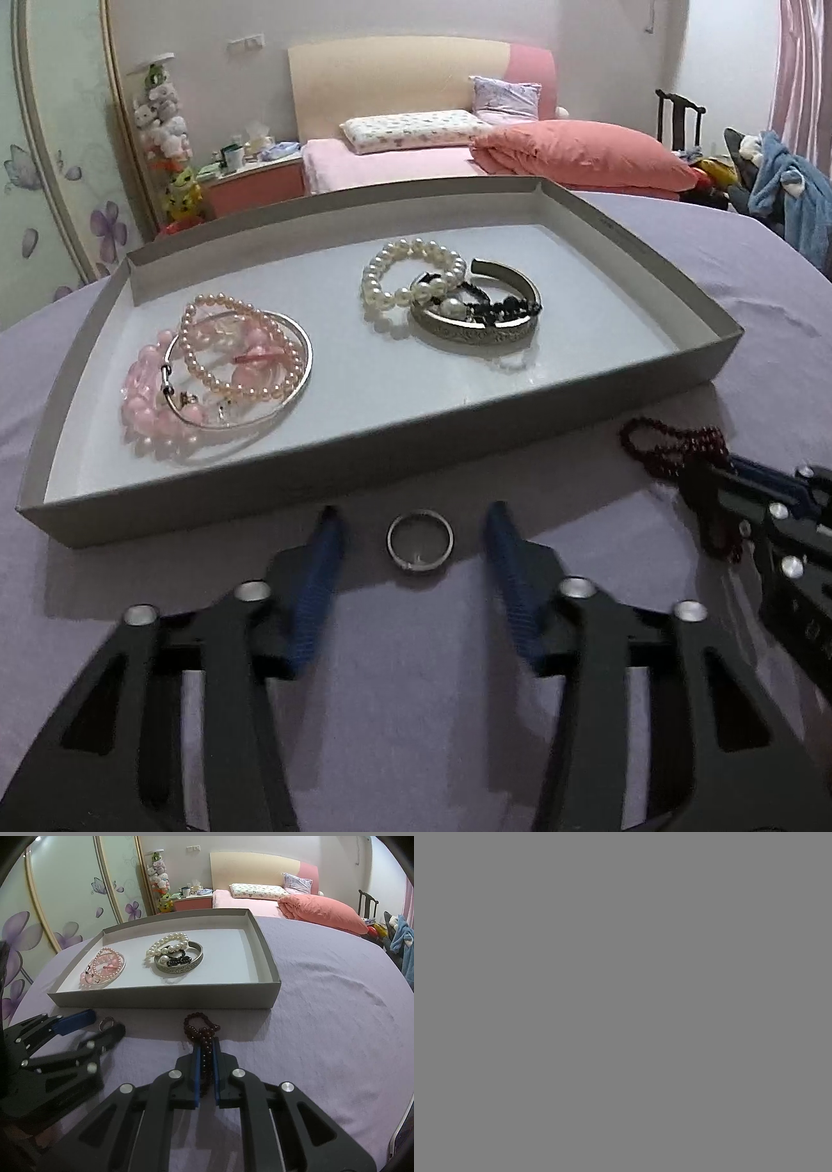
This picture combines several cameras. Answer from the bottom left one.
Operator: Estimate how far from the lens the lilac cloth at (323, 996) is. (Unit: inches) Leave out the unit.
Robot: 5.9
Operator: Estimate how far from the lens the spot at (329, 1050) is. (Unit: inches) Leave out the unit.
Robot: 4.4
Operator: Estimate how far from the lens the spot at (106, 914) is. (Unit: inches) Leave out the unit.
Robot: 41.4
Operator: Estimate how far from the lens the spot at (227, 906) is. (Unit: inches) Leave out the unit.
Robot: 47.5
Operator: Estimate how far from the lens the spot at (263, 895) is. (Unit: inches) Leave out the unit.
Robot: 51.3
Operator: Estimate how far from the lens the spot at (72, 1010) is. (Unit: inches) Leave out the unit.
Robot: 6.8
